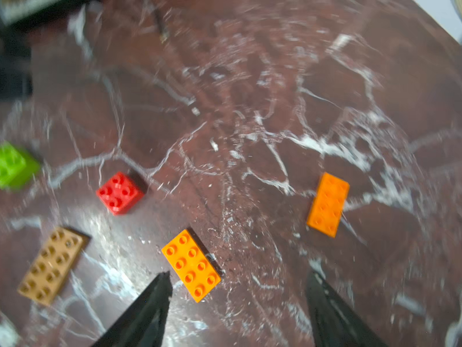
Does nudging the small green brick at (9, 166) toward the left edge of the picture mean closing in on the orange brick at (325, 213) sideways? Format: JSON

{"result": "no"}

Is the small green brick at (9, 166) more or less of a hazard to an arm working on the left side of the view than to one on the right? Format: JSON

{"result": "more"}

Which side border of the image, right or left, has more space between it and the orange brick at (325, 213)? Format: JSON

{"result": "left"}

